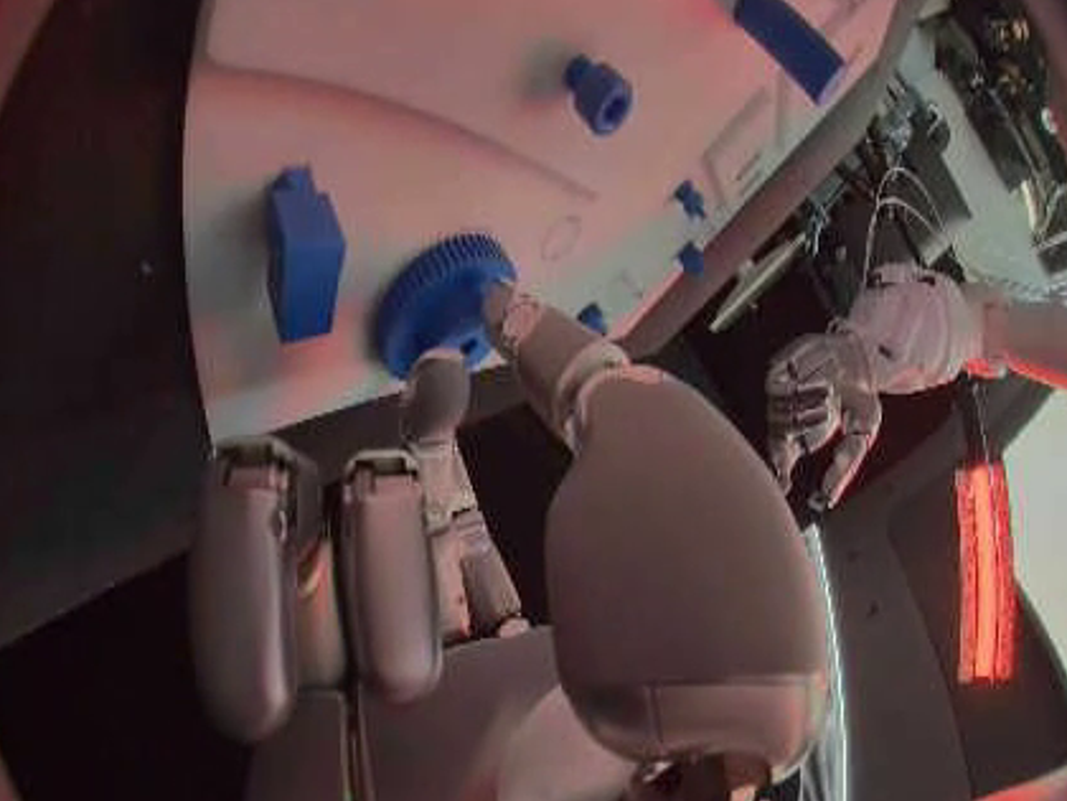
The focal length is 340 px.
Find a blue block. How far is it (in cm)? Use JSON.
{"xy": [306, 247], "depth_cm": 5.1}
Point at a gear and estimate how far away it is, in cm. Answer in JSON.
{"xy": [448, 293], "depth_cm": 11.1}
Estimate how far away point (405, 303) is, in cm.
10.3
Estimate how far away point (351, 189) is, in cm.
6.9
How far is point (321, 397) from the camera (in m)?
0.124
